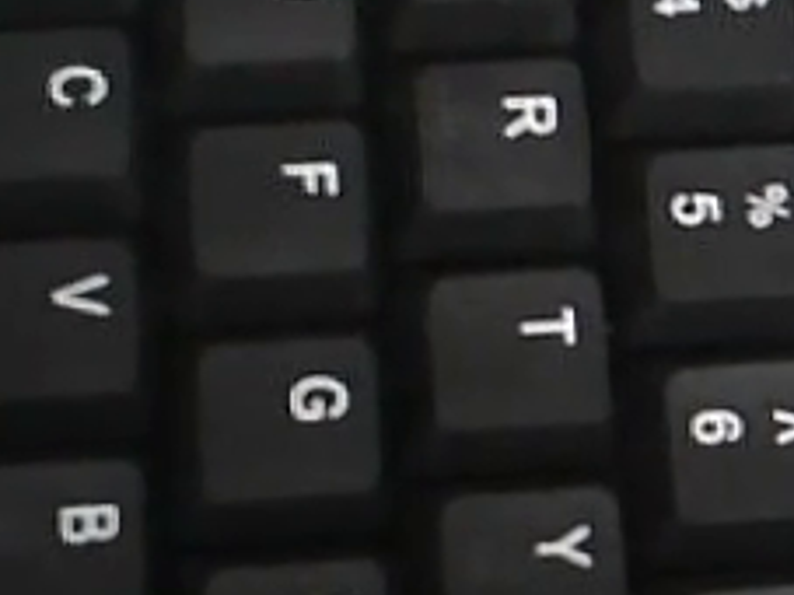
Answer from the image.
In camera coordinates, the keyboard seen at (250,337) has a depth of 14 cm.
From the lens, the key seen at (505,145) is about 15 cm away.
